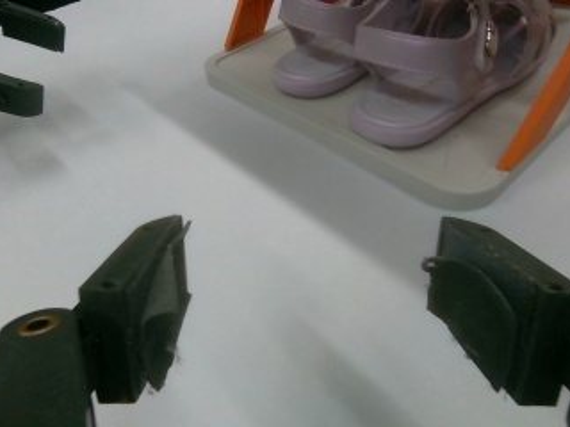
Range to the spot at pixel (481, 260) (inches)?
3.3 inches
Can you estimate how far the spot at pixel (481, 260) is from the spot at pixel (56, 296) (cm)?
18.5 centimetres
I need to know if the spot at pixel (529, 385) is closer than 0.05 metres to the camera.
no
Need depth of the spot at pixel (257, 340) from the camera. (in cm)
16.0 centimetres
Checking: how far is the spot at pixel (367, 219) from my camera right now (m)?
0.199 metres
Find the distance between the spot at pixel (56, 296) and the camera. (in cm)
18.3 centimetres
